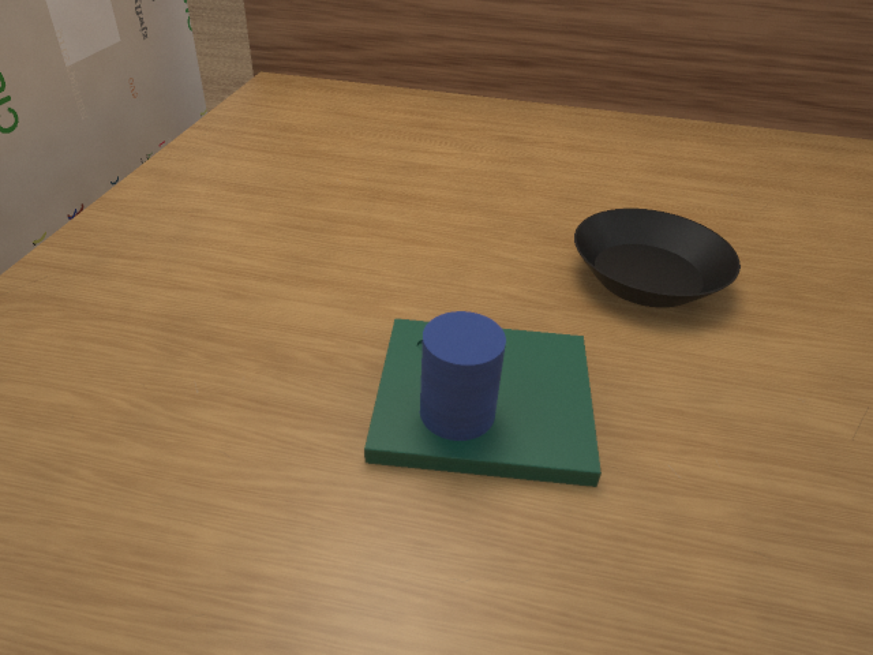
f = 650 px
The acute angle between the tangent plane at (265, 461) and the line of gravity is 90°.
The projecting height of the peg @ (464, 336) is 6.2 cm.
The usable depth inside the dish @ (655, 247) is 2.5 cm.
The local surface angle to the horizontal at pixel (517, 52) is 90°.
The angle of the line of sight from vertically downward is 51°.
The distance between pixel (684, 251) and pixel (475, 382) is 31.2 cm.
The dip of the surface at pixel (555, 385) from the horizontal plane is 0°.
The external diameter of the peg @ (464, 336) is 4.8 cm.
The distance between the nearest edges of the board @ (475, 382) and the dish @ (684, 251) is 5.8 cm.
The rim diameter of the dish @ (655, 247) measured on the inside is 13.2 cm.
